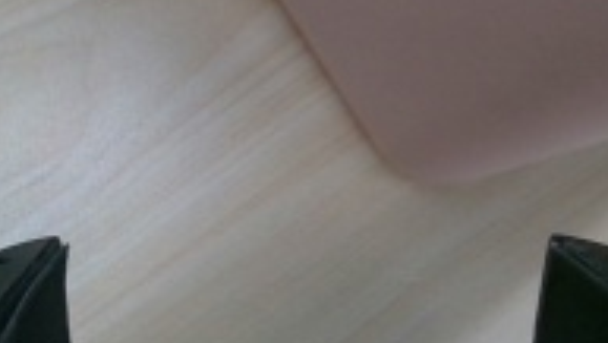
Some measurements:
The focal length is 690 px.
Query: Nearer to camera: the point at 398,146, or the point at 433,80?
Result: point at 433,80
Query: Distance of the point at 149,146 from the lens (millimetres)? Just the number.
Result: 186
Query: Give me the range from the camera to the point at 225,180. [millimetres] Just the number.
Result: 191
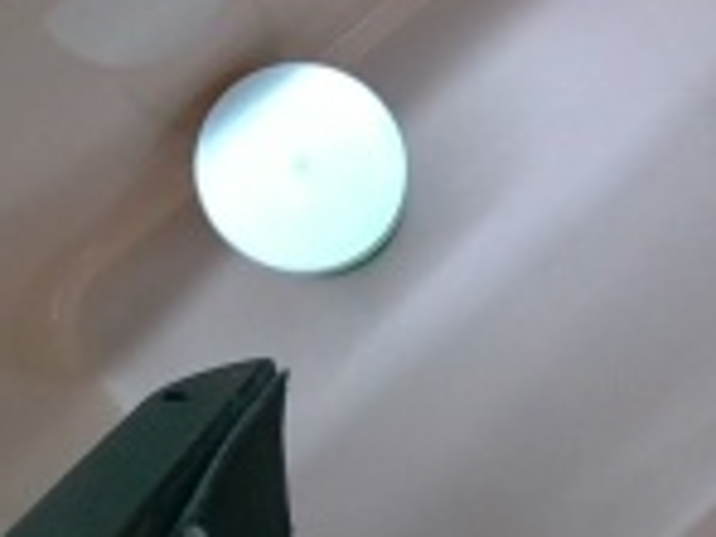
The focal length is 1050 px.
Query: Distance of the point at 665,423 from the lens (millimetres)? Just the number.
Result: 257
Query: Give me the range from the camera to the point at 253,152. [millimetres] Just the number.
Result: 209
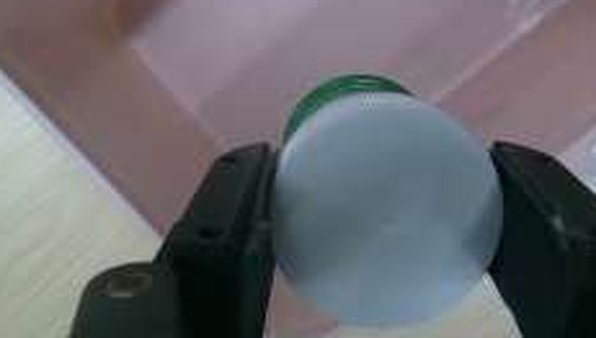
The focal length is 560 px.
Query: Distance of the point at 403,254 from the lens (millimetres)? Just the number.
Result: 95
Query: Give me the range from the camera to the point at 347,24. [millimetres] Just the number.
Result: 282
